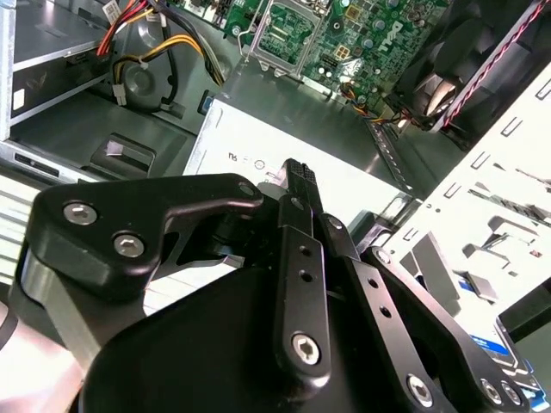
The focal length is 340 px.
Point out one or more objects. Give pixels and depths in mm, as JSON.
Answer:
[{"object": "disk", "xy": [504, 354], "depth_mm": 358}]

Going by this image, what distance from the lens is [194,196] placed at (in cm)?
9.8

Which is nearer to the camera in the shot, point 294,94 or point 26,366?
point 294,94

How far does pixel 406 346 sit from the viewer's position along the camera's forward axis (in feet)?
0.24

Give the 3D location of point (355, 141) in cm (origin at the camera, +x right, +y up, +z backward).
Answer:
(6.1, 4.7, -25.5)

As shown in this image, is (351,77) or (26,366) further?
(26,366)

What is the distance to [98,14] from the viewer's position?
298 millimetres

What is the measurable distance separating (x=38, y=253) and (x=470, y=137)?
20.6cm

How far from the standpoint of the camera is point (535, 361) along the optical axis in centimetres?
165.6

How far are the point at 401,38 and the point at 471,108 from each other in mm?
139

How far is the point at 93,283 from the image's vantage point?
0.07 m

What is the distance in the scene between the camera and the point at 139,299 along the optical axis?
0.07 meters

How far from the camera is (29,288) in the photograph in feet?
0.24

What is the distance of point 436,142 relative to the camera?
24.2 cm

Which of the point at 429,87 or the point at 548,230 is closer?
the point at 429,87

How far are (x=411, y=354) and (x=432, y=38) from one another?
24.8cm

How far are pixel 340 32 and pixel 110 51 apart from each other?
205 mm

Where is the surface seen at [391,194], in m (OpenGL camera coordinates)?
(0.075, 0.007, -0.219)
